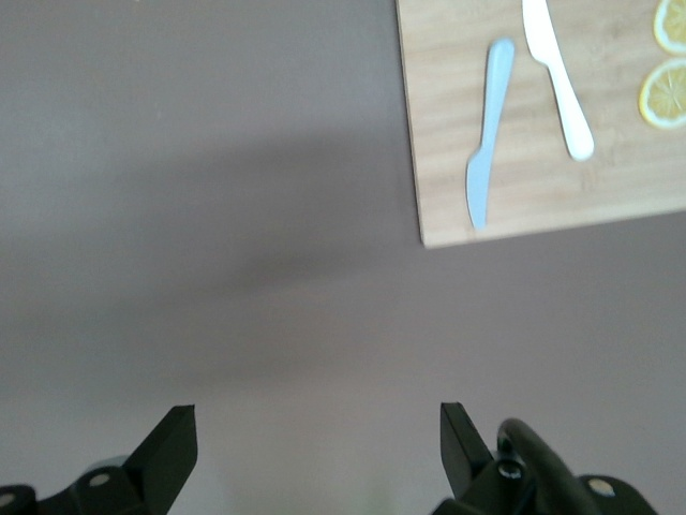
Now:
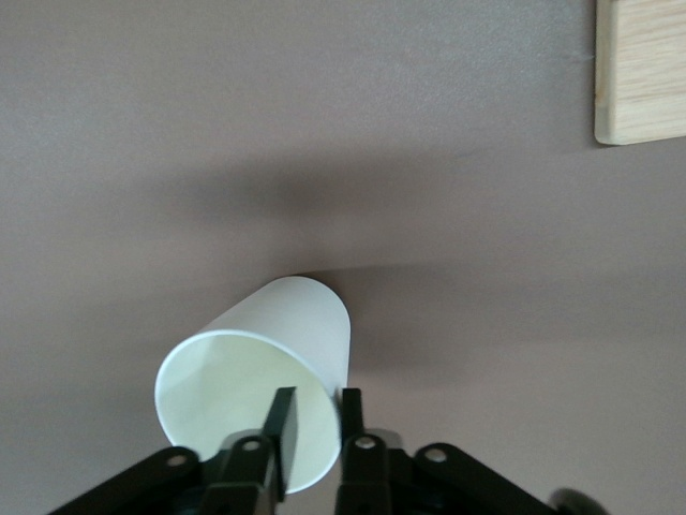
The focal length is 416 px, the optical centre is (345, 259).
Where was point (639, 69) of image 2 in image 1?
[435, 218]
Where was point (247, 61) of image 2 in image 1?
[270, 209]
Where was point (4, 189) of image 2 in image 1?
[142, 265]
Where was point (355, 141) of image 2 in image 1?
[320, 243]
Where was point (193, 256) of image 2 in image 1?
[241, 295]
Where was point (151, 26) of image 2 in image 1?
[225, 194]
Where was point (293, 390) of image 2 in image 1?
on the gripper
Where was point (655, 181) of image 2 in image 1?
[450, 258]
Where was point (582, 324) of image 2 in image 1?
[427, 321]
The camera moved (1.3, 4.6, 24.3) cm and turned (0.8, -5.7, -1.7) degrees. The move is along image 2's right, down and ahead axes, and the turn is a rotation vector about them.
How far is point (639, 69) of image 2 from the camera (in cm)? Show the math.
In image 1: (435, 218)
Lens distortion: small
With the camera's turn undone = (435, 218) rotated by (-0.8, 5.7, 1.7) degrees = (480, 226)
Disparity in x = 480 − 639 = -159 px
Pixels from centre = 480 − 345 = 135 px
Depth = (focal length × move right − pixels from centre × move ahead) / disparity = (416 × 1.3 − 135 × 24.3) / (-159) = (540.8 − 3280.5) / (-159) = -2739.7 / (-159) = 17.2 cm
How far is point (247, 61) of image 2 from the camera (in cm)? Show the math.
In image 1: (270, 209)
Lens distortion: small
With the camera's turn undone = (270, 209) rotated by (-0.8, 5.7, 1.7) degrees = (314, 214)
Disparity in y = 214 − 61 = 153 px
Pixels from centre = 214 − 259 = -45 px
Depth = (focal length × move down − pixels from centre × move ahead) / disparity = (416 × 4.6 − (-45) × 24.3) / 153 = (1913.6 − (-1093.5)) / 153 = 3007.1 / 153 = 19.7 cm
